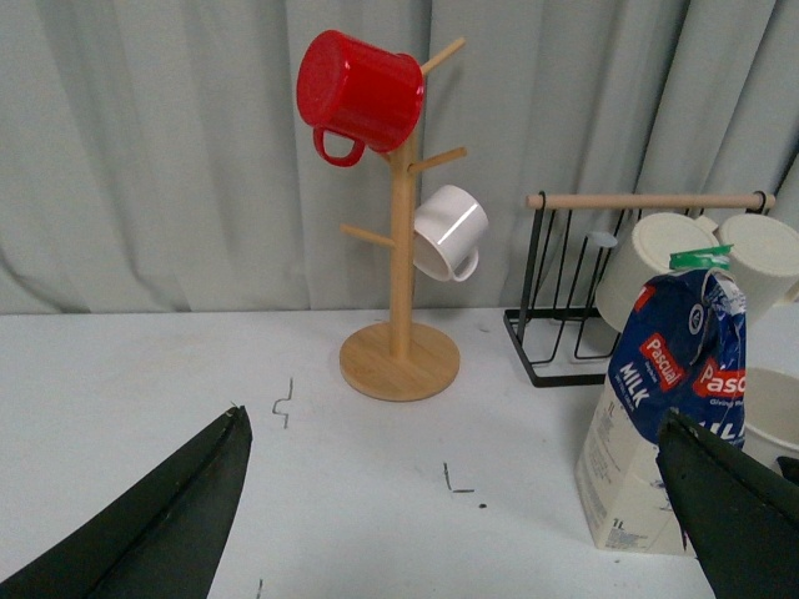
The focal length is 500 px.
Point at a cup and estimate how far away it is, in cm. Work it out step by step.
Pixel: (451, 224)
Edges: (435, 279), (459, 188)
Apparent size = √((459 − 435)² + (279 − 188)²) = 94 px
Actual size ≈ 9.1 cm
Distance = focal length × actual size ÷ apparent size = 500 × 9.1 ÷ 94 = 48.4 cm
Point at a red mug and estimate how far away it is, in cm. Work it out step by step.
Pixel: (358, 90)
Edges: (297, 85), (414, 124)
Apparent size = √((414 − 297)² + (124 − 85)²) = 123 px
Actual size ≈ 8.9 cm
Distance = focal length × actual size ÷ apparent size = 500 × 8.9 ÷ 123 = 36.2 cm
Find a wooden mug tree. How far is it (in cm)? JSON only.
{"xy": [395, 361], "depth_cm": 50.8}
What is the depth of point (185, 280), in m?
0.57
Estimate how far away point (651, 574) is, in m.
0.34
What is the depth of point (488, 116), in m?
0.47
